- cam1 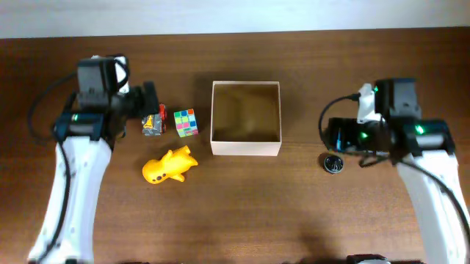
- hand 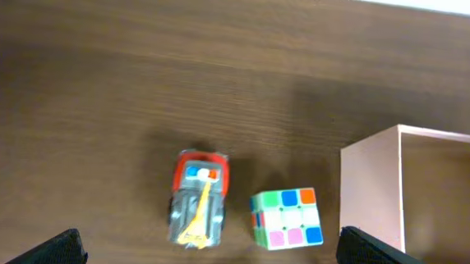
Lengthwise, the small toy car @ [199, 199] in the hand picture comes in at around 9.4 centimetres.
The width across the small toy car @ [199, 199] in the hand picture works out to 5.2 centimetres.
